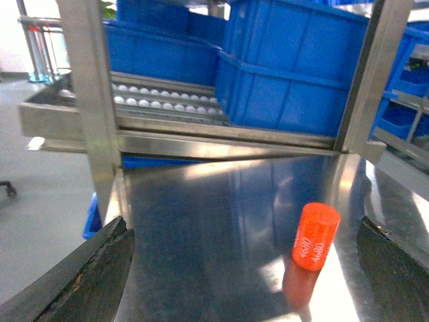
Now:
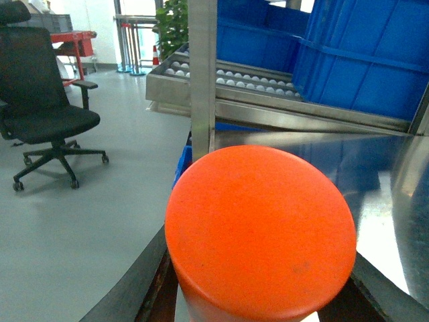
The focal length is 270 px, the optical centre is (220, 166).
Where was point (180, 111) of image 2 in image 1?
[75, 148]
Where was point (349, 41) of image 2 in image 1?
[267, 57]
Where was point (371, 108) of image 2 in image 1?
[297, 126]
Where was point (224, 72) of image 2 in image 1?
[139, 89]
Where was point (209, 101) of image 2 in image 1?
[108, 136]
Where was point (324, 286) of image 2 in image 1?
out of view
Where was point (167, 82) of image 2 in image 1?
[51, 113]
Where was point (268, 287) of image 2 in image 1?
out of view
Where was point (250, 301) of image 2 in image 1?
out of view
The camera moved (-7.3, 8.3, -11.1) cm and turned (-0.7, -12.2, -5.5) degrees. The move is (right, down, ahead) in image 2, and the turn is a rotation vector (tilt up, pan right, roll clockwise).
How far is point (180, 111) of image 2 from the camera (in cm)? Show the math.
Same point in image 1: (75, 148)
Lens distortion: small
Without the rotation = (75, 148) rotated by (0.7, 12.2, 5.5) degrees = (144, 136)
Disparity in x = 144 - 180 = -36 px
Pixels from centre = 144 - 220 = -76 px
Depth = (focal length × move right - pixels from centre × move ahead) / disparity = (270 × (-7.3) - (-76) × (-11.1)) / (-36) = (-1971 - 843.6) / (-36) = -2814.6 / (-36) = 78.2 cm
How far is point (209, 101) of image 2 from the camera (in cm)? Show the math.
Same point in image 1: (108, 136)
Lens distortion: small
Without the rotation = (108, 136) rotated by (0.7, 12.2, 5.5) degrees = (174, 127)
Disparity in x = 174 - 209 = -35 px
Pixels from centre = 174 - 220 = -46 px
Depth = (focal length × move right - pixels from centre × move ahead) / disparity = (270 × (-7.3) - (-46) × (-11.1)) / (-35) = (-1971 - 510.6) / (-35) = -2481.6 / (-35) = 70.9 cm
